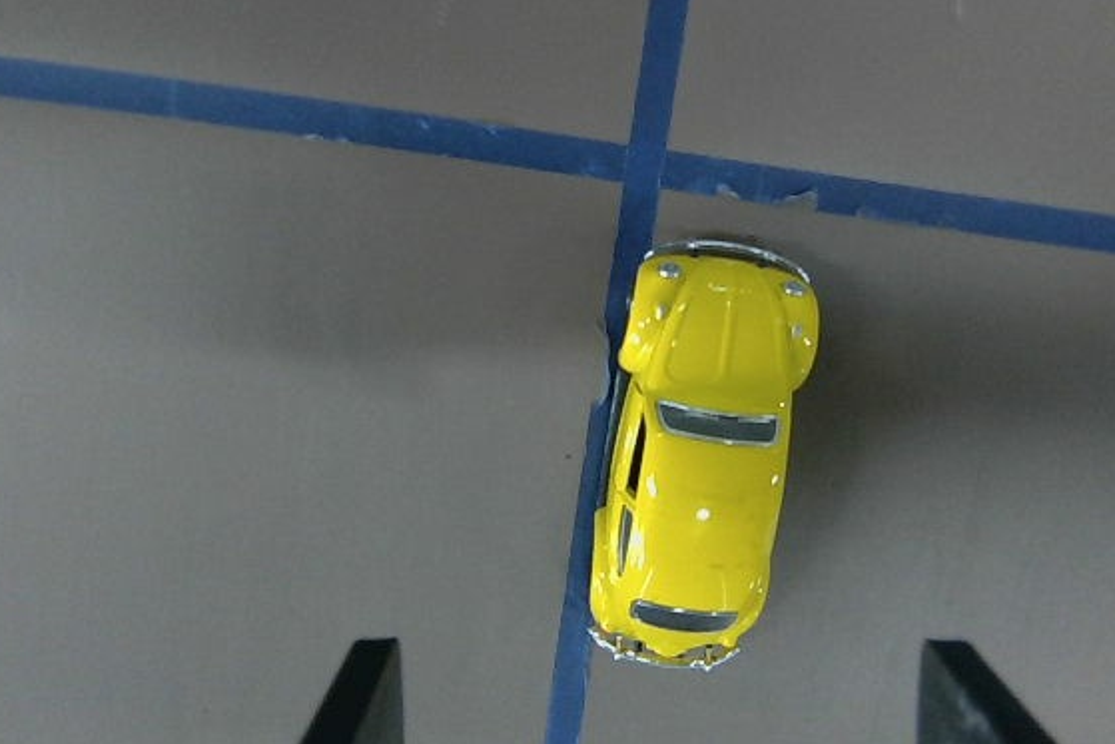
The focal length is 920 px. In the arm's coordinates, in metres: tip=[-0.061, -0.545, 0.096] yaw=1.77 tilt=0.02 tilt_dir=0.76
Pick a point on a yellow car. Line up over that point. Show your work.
Yellow car: at (719, 352)
Spot straight below the gripper: (634, 545)
Error right in the picture ≈ 0.021 m
Error up in the picture ≈ 0.045 m
Picture right, in the arm's axes = (cos(yaw), sin(yaw)) = (cos(1.77), sin(1.77)) = (-0.198, 0.980)
Picture up, in the arm's axes = (-sin(yaw), cos(yaw)) = (-0.980, -0.198)
Move = error right × picture right + error up × picture up = 0.021 × (-0.198, 0.980) + 0.045 × (-0.980, -0.198) = (-0.048, 0.012) m
New position = tip + move = (-0.061, -0.545) + (-0.048, 0.012) = (-0.109, -0.533) m
Length of the move = √((-0.048)² + 0.012²) = 0.049 m
Lined up to begin with (within 0.02 m)? 0.049 ≥ 0.02, so no
